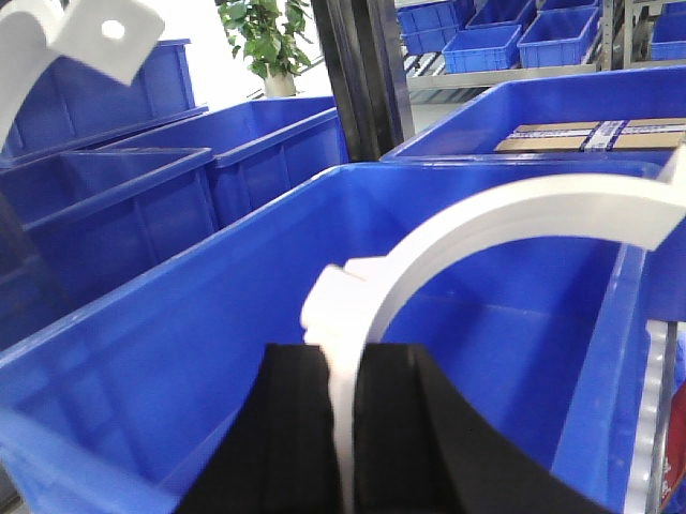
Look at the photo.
In this picture, how far from the camera is the spot at pixel x=280, y=464? In inches, please. Format: JSON
Answer:
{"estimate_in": 3.0}
In this picture, how far from the camera is the spot at pixel x=29, y=348? In inches, please. Format: JSON
Answer:
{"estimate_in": 12.9}
In this picture, how far from the camera is the spot at pixel x=285, y=295? In inches, please. Format: JSON
Answer:
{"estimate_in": 20.7}
In this picture, how far from the camera is the spot at pixel x=405, y=439? In inches, please. Format: JSON
Answer:
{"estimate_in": 3.3}
